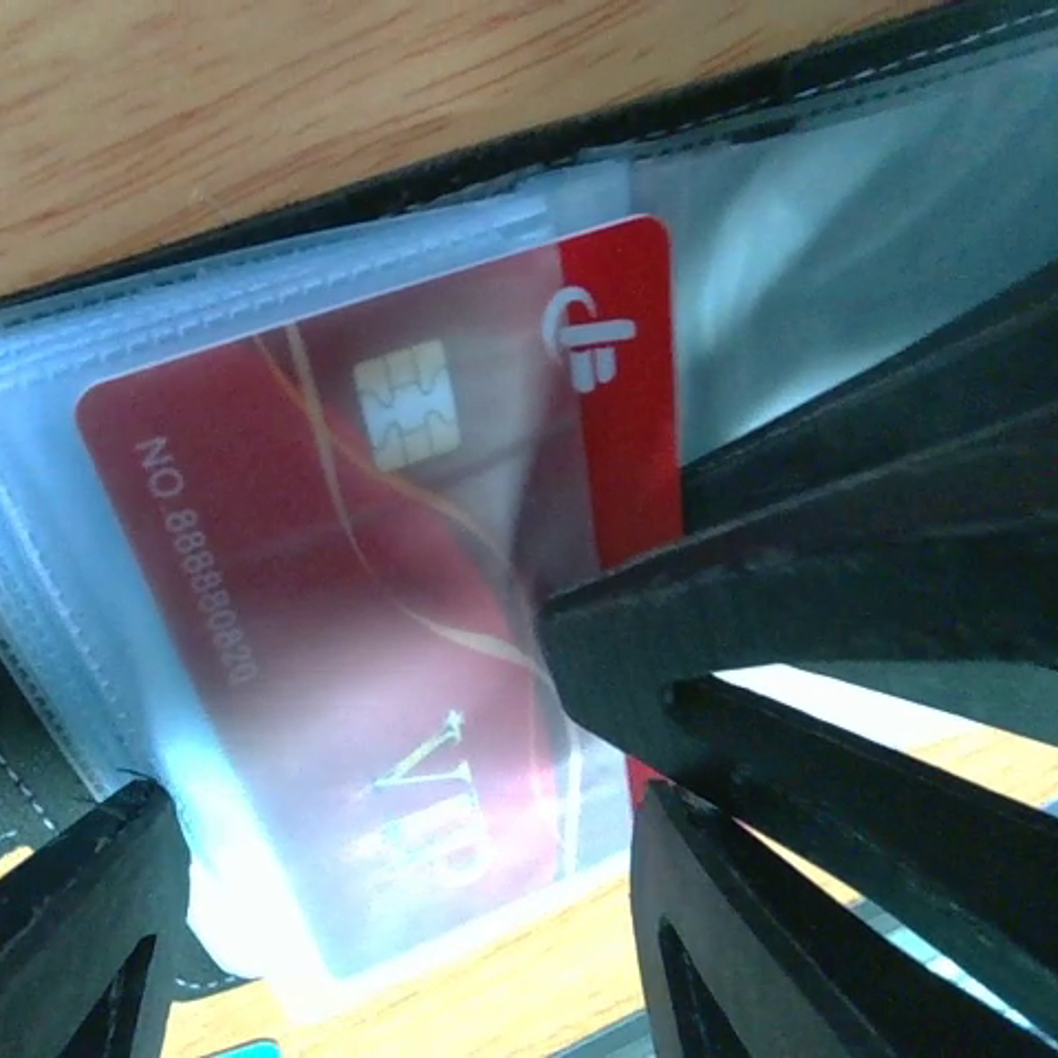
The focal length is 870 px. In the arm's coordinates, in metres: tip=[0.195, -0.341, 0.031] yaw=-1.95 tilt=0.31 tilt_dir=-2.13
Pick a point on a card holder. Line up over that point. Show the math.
Card holder: at (732, 155)
Spot straight below the gripper: (397, 794)
Error right in the picture ≈ 0.036 m
Error up in the picture ≈ 0.067 m
Picture right, in the arm's axes = (cos(yaw), sin(yaw)) = (cos(-1.95), sin(-1.95)) = (-0.370, -0.929)
Picture up, in the arm's axes = (-sin(yaw), cos(yaw)) = (0.929, -0.370)
Move = error right × picture right + error up × picture up = 0.036 × (-0.370, -0.929) + 0.067 × (0.929, -0.370) = (0.049, -0.058) m
New position = tip + move = (0.195, -0.341) + (0.049, -0.058) = (0.244, -0.399) m
Distance to move = √(0.049² + (-0.058)²) = 0.076 m
Lined up to begin with (within 0.02 m)? 0.076 ≥ 0.02, so no
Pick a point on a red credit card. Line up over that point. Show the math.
Red credit card: at (355, 490)
Spot straight below the gripper: (397, 794)
Error right in the picture ≈ -0.004 m
Error up in the picture ≈ 0.040 m
Picture right, in the arm's axes = (cos(yaw), sin(yaw)) = (cos(-1.95), sin(-1.95)) = (-0.370, -0.929)
Picture up, in the arm's axes = (-sin(yaw), cos(yaw)) = (0.929, -0.370)
Move = error right × picture right + error up × picture up = -0.004 × (-0.370, -0.929) + 0.040 × (0.929, -0.370) = (0.039, -0.011) m
New position = tip + move = (0.195, -0.341) + (0.039, -0.011) = (0.234, -0.352) m
Distance to move = √(0.039² + (-0.011)²) = 0.041 m
Lined up to begin with (within 0.02 m)? 0.041 ≥ 0.02, so no
